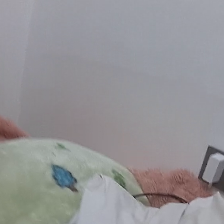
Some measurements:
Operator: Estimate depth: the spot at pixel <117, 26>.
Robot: 900 mm
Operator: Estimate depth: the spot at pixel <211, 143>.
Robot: 688 mm
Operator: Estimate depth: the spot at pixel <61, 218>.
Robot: 462 mm
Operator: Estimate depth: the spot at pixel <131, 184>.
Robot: 634 mm
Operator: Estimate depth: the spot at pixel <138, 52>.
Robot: 843 mm
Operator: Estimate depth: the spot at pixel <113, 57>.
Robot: 918 mm
